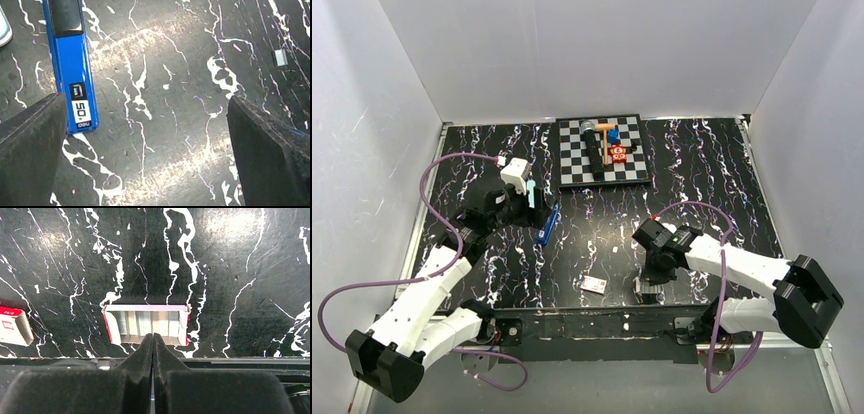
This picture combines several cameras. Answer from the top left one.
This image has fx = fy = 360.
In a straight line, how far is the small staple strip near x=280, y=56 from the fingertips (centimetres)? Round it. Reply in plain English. 29 cm from the fingertips.
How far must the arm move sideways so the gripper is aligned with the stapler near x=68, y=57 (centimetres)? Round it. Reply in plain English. Something like 7 cm to the left.
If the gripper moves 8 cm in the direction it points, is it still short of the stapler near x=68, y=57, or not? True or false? true
